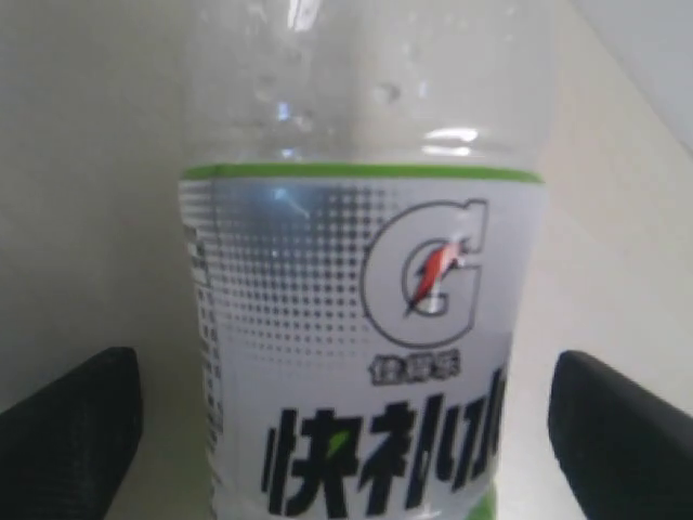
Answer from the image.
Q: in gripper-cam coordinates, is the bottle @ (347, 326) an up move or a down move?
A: In image space, the end effector points at the bottle @ (347, 326) after moving up.
